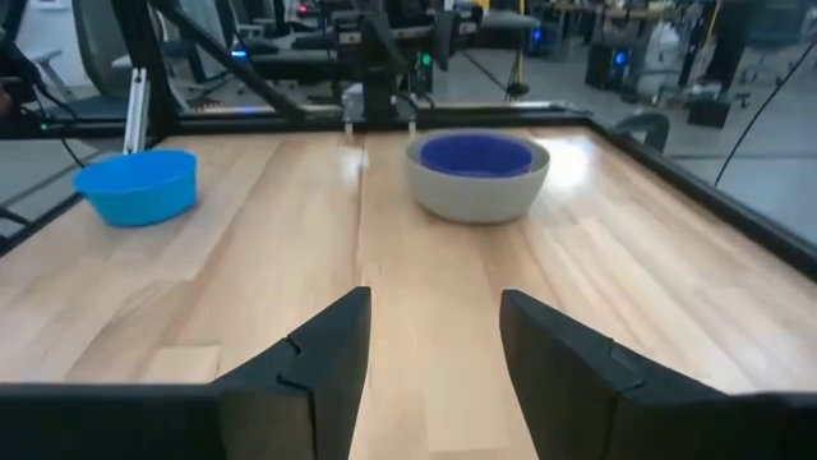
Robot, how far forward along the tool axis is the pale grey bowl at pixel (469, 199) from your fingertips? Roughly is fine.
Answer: 31 cm
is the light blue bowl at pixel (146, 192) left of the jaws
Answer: yes
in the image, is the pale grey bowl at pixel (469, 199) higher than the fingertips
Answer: yes
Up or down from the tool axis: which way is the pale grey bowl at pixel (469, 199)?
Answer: down
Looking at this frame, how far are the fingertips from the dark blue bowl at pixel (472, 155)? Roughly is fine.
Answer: 43 cm
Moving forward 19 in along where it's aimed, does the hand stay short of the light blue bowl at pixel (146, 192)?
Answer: no
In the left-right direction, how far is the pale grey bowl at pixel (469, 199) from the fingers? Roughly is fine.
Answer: right 5 cm
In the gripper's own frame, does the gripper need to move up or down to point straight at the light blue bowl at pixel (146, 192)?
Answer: down
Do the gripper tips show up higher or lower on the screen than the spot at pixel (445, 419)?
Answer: higher
